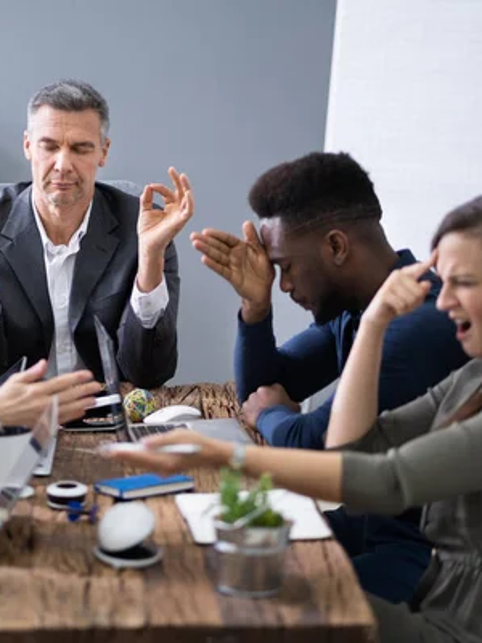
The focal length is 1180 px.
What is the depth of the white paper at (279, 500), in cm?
199.0
